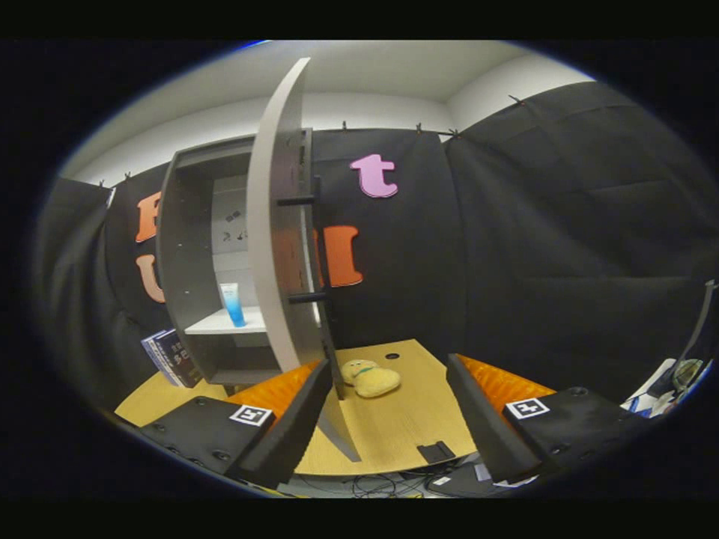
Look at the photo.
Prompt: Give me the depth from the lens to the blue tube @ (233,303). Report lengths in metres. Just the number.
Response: 0.557

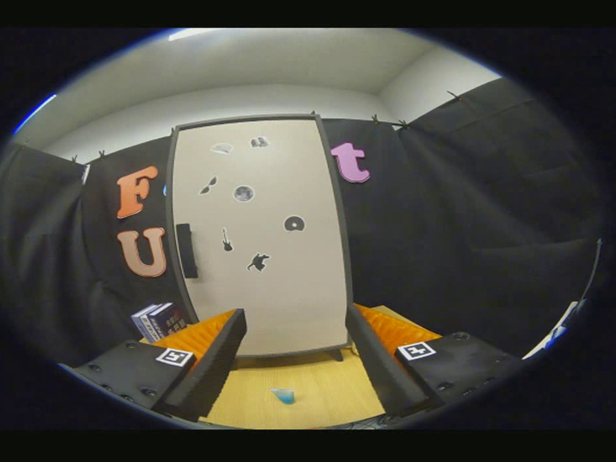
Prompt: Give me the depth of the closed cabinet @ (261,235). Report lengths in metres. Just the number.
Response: 0.467

